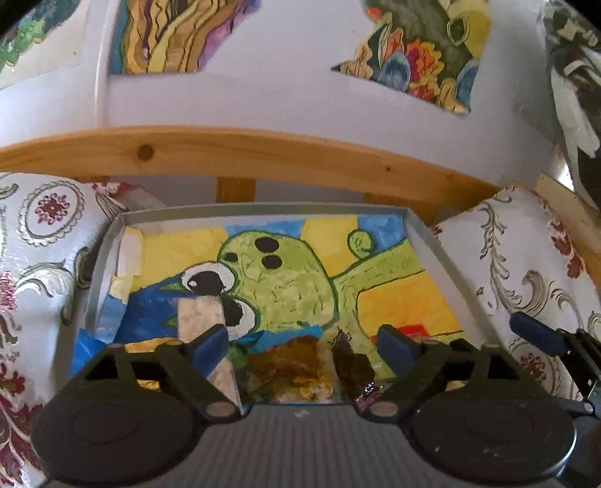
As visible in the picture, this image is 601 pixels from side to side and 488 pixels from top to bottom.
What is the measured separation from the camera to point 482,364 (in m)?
0.07

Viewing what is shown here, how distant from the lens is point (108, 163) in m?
0.24

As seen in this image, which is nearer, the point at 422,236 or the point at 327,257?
the point at 327,257

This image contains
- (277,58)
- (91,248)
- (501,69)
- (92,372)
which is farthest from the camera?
(501,69)

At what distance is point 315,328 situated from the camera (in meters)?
0.23

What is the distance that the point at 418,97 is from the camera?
0.33 metres

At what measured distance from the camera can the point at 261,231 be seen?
0.30m

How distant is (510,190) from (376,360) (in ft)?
0.97

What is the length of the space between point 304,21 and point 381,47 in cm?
10.9

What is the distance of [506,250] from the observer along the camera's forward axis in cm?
26.1

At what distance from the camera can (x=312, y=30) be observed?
0.26 m

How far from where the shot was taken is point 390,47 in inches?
11.12

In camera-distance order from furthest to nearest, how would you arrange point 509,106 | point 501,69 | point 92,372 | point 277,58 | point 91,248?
point 509,106, point 501,69, point 277,58, point 91,248, point 92,372

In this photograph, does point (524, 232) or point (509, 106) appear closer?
point (524, 232)

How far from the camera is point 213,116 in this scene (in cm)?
30.5

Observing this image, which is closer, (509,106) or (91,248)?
(91,248)

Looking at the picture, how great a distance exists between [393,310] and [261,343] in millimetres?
132

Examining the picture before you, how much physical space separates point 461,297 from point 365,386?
15.8 centimetres

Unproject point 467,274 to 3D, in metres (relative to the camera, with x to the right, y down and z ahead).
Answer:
(0.183, 0.016, 0.273)

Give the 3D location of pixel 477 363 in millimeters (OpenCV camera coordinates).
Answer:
(56, 33, 73)

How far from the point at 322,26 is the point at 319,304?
0.33 m

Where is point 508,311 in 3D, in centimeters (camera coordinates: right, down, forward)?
(22.3, 5.5, 23.9)

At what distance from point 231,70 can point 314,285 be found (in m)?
0.27
